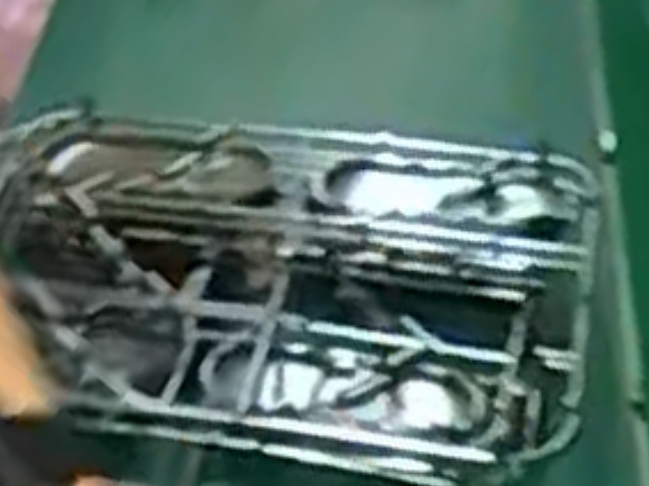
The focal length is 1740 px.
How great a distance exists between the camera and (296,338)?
0.889m

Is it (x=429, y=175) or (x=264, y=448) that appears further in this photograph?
(x=429, y=175)

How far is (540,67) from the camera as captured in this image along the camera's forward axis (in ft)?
4.213

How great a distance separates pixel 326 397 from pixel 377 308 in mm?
102

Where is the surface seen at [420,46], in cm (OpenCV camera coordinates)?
(7.2, -14.7, 129.7)

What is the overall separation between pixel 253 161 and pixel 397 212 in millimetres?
101

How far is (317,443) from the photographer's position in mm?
853

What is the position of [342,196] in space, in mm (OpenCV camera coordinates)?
(10, -26, 946)

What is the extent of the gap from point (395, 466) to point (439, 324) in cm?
13.5

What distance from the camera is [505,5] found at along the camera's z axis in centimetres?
130.9

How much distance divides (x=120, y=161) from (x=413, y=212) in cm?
17.2

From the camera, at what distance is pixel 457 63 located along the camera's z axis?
129.5cm

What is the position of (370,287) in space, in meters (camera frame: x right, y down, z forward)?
(0.025, 0.025, 0.974)

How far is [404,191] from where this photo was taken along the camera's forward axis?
3.094 ft

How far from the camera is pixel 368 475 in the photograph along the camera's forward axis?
2.823ft

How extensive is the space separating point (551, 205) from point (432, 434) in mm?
161

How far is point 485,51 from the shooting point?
1.296 meters

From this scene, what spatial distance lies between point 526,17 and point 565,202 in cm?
39.9

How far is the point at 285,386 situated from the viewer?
2.922ft
